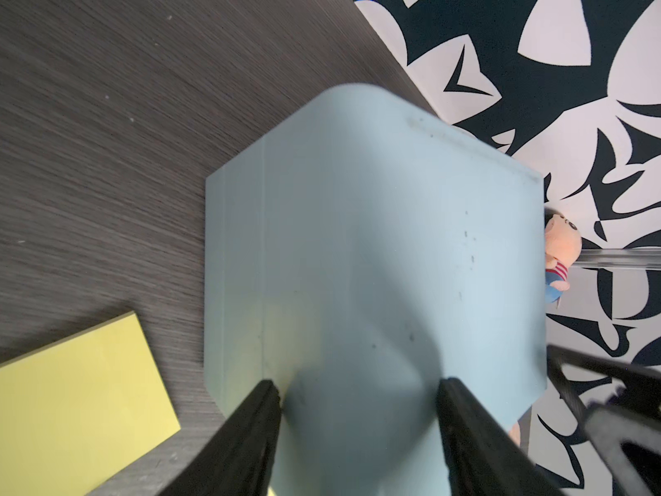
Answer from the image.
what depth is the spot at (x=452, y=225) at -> 9.4cm
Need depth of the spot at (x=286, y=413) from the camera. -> 9.0cm
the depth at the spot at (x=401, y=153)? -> 7.8cm
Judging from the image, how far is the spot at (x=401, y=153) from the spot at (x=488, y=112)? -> 41.4cm
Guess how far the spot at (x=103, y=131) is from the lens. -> 17.3cm
